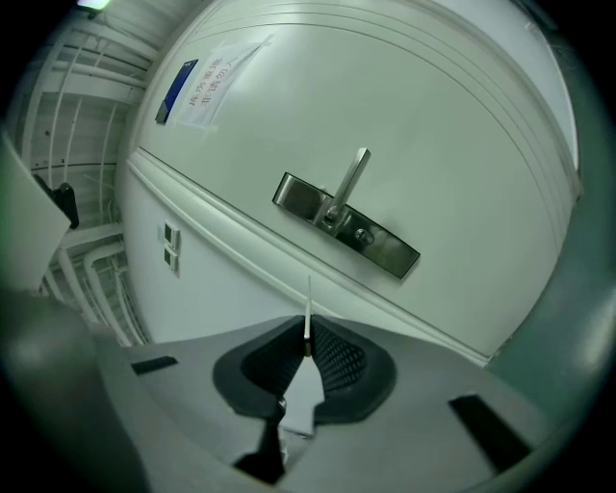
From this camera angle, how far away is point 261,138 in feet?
0.88

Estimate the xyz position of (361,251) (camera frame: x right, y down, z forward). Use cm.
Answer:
(10.6, 1.3, 28.4)

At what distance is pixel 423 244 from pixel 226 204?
46.4 cm

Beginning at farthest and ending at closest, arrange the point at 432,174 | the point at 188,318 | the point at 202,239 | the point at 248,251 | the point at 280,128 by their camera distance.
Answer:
1. the point at 188,318
2. the point at 202,239
3. the point at 248,251
4. the point at 280,128
5. the point at 432,174

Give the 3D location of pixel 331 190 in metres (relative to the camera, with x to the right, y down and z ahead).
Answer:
(0.045, -0.108, 0.271)

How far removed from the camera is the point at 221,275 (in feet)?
1.30

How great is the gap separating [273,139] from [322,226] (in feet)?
0.71

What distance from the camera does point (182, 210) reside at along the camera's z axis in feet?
1.13

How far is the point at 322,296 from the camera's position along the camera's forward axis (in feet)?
1.06

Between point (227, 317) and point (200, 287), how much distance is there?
144 mm

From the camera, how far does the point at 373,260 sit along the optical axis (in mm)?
284

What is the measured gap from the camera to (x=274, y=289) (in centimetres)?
36.5

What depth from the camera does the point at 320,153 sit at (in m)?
0.26

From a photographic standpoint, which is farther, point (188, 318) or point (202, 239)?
point (188, 318)

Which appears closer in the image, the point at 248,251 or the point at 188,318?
the point at 248,251

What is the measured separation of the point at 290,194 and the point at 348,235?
0.469 ft

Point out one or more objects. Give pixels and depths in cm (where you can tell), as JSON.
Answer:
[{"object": "small keyhole", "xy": [363, 234], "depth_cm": 27.2}, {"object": "key", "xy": [308, 301]}, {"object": "door lock", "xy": [346, 224], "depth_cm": 27.3}, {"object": "lever handle", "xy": [353, 182], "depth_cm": 20.4}]

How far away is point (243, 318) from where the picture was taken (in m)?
0.42
